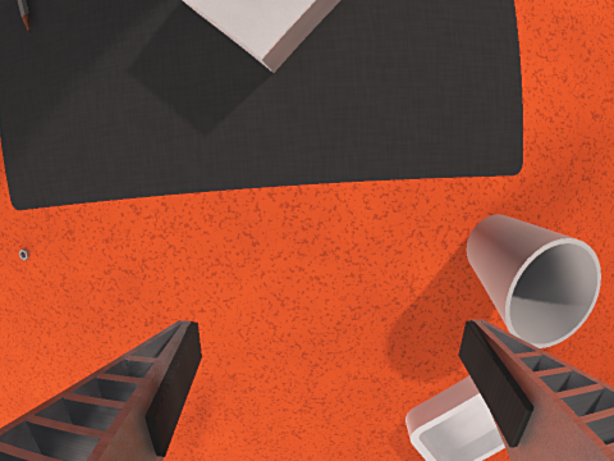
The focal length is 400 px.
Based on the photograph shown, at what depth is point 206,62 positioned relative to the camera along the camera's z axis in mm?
257

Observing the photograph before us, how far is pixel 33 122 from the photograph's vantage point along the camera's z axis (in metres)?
0.268

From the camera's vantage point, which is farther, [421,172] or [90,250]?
[90,250]

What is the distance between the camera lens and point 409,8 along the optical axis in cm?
24.4

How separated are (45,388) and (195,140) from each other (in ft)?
1.068

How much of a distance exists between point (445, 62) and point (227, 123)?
16.2cm

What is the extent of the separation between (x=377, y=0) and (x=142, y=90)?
7.13 inches

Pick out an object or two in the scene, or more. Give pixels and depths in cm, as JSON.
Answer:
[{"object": "nut", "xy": [22, 254], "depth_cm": 29.9}, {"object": "tray", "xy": [457, 432], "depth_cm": 34.5}, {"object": "cup", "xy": [543, 286], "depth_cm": 25.1}]

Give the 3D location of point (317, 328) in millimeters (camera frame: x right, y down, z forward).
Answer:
(9, 79, 315)

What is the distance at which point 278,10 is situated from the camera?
0.608ft

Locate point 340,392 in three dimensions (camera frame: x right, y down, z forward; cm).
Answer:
(3.1, 14.4, 33.3)

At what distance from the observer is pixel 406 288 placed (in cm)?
30.4

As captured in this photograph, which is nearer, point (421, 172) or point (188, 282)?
point (421, 172)

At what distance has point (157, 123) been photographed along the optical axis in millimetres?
270

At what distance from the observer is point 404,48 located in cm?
25.3

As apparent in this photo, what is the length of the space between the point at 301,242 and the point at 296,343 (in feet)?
0.289

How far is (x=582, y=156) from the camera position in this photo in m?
0.270
